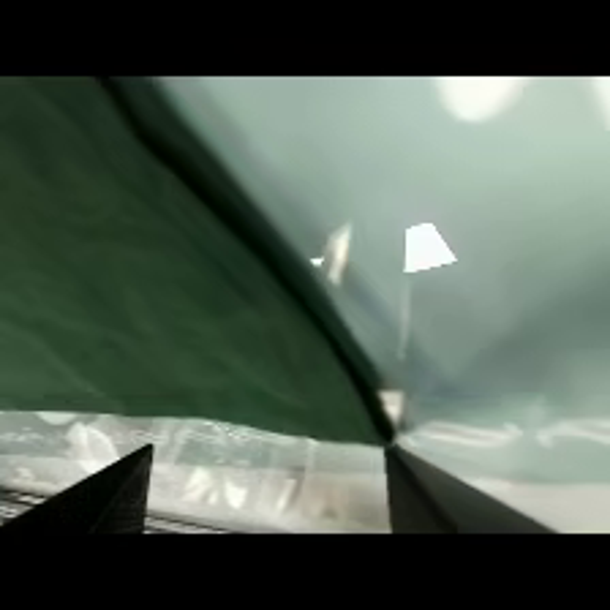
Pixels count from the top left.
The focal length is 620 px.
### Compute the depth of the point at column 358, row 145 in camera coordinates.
117 mm

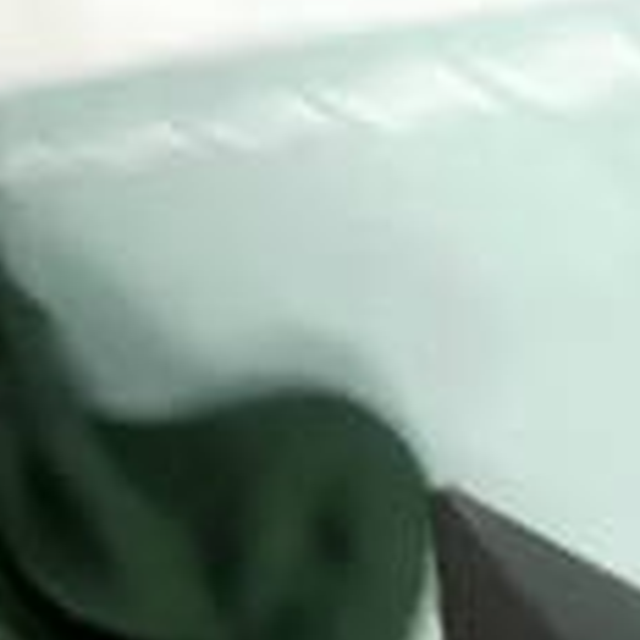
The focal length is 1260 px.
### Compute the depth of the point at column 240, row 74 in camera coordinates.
295 mm

